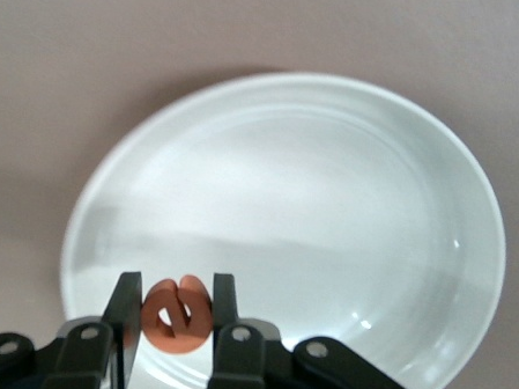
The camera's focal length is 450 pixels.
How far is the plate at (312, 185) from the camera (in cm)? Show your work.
Actual size ≈ 18.5 cm
Edges: (94, 171), (503, 266)
Size in pixels = √((503 - 94)² + (266 - 171)²) = 420 px
Depth = focal length × actual size / size in pixels = 450 × 18.5 / 420 = 19.8 cm
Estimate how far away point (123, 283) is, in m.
0.149
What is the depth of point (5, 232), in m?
0.217
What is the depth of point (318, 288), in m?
0.225
